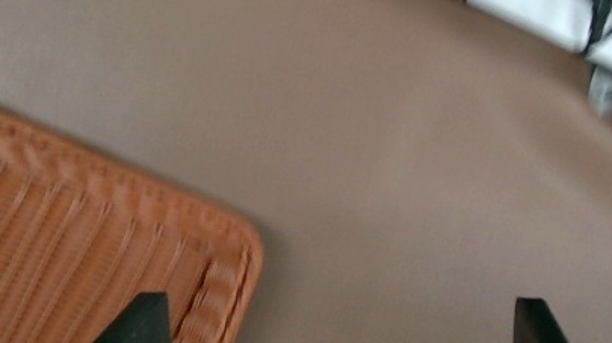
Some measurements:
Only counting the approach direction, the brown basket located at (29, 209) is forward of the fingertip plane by 11.4 inches.
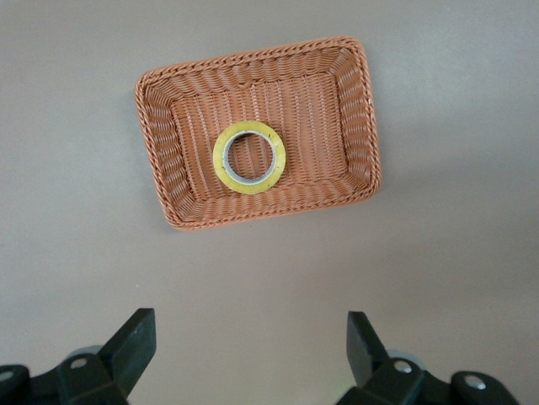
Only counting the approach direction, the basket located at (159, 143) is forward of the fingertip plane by 14.0 inches.
